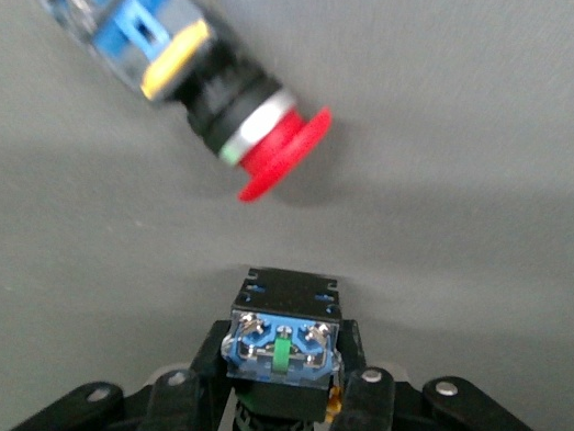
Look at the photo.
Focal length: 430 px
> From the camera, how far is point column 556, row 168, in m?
0.142 m
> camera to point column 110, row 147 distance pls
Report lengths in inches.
6.1 in
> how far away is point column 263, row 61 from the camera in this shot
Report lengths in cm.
14.0 cm
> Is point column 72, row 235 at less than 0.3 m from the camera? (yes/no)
yes
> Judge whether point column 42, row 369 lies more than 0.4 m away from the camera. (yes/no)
no
